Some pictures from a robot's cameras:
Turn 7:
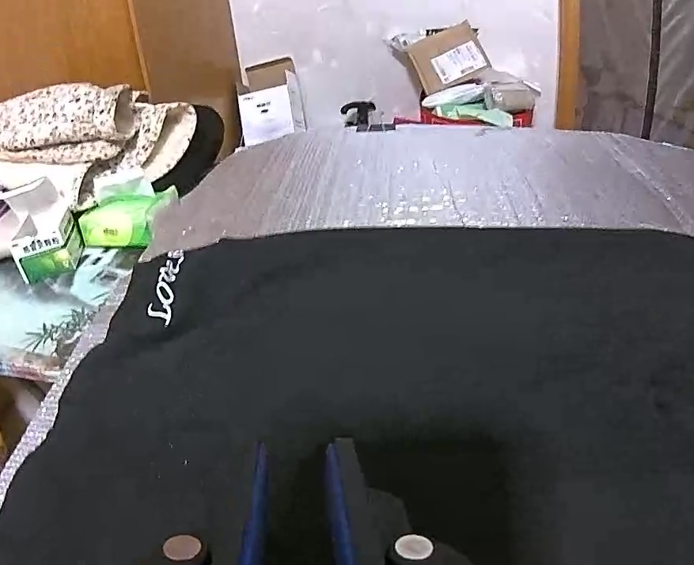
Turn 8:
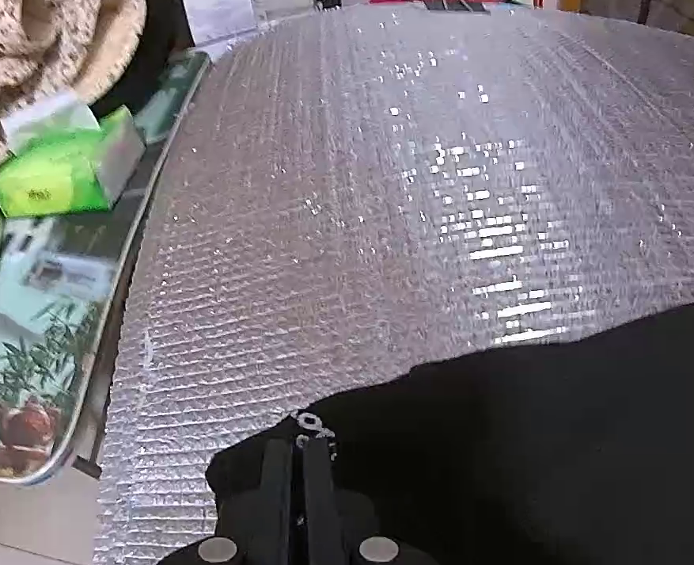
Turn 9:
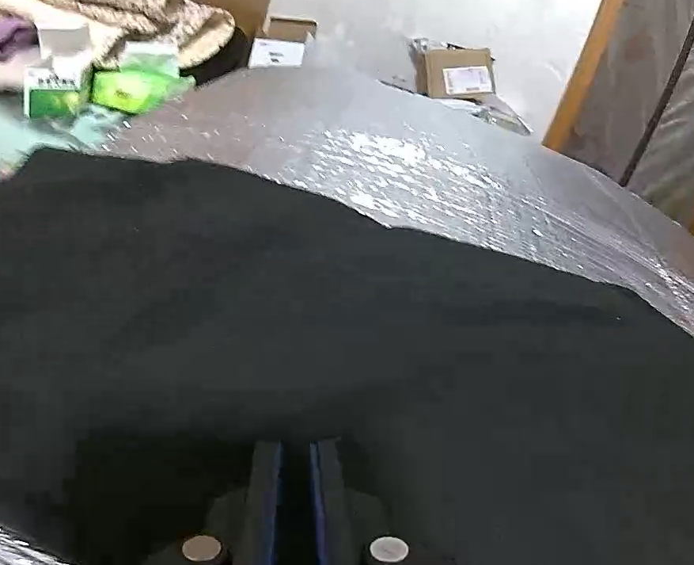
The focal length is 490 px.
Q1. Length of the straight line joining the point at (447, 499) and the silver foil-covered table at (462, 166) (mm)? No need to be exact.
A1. 336

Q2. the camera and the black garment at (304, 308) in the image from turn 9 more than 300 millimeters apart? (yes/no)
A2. no

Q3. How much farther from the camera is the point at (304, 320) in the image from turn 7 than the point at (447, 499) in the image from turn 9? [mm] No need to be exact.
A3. 132

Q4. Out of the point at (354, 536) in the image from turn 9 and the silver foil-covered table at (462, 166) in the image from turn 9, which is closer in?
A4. point at (354, 536) in the image from turn 9

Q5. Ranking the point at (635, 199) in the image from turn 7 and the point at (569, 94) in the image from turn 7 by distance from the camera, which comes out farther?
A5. point at (569, 94) in the image from turn 7

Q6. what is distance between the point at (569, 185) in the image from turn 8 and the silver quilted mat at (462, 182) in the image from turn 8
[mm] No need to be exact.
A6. 46

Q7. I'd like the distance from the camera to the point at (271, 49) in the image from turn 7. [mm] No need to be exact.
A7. 1341

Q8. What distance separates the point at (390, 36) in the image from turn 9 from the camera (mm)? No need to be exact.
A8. 1364

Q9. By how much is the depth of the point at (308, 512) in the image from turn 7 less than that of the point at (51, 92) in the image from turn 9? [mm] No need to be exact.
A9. 391

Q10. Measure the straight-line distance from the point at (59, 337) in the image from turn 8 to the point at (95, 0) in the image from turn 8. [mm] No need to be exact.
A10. 347

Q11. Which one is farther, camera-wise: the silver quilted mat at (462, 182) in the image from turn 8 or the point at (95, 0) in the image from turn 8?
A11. point at (95, 0) in the image from turn 8

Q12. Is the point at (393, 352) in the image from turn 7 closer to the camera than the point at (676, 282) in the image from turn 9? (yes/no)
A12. yes

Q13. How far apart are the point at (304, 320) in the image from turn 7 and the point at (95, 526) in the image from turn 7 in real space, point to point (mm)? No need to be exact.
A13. 147

